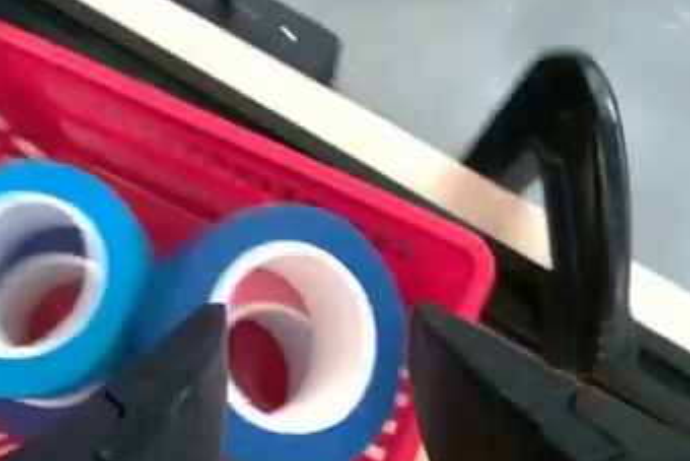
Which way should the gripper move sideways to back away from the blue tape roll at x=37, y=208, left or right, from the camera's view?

right

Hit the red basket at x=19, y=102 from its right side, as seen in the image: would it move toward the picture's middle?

no

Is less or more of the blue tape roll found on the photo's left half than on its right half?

more

